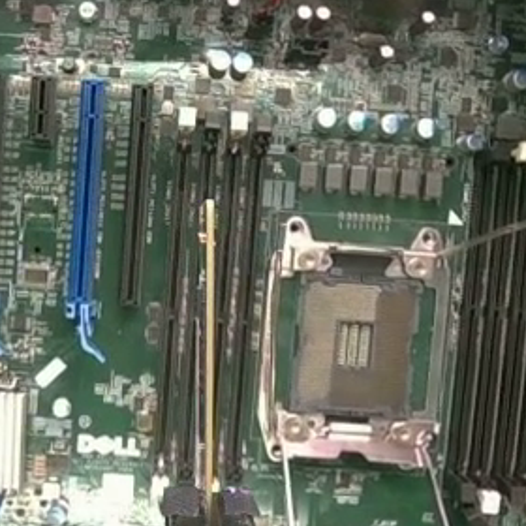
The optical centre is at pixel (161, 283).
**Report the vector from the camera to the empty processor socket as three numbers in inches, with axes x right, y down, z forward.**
(3.2, 1.0, 12.3)

